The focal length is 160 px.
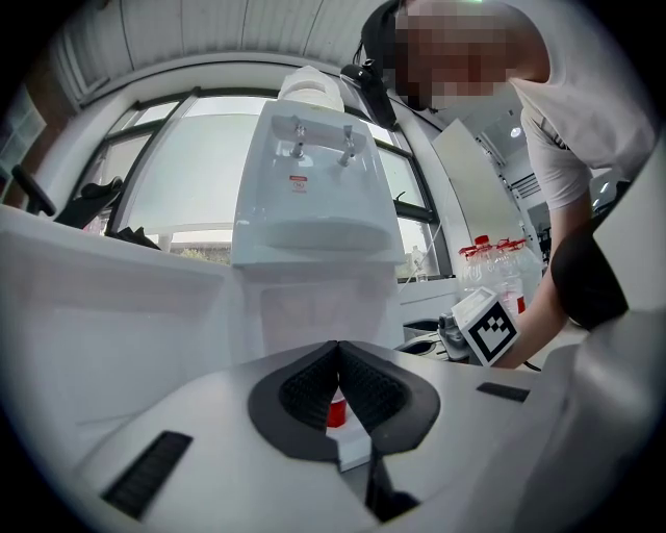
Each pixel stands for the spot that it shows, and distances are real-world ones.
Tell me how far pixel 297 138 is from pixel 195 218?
912mm

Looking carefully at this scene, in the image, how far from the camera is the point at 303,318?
0.810 feet

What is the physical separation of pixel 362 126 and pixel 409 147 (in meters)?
1.841

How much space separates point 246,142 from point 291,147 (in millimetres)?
1142

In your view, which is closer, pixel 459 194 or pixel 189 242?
pixel 189 242

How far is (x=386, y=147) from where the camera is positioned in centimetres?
142.0

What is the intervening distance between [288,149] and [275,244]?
0.241 m

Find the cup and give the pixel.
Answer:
(336, 413)

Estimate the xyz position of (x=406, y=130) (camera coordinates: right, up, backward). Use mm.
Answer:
(962, 1800, -1591)

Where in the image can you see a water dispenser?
(312, 208)

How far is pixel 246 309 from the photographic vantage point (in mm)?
201

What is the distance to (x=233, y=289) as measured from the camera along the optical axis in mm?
187

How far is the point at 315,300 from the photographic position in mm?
256

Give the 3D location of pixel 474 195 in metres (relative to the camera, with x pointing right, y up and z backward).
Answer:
(1.203, 0.608, -1.014)

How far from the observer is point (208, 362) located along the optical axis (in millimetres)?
148

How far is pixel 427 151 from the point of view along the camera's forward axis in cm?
137.9

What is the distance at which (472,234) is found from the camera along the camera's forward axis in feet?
3.490

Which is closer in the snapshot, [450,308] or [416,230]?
[450,308]

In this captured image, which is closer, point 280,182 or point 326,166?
point 280,182
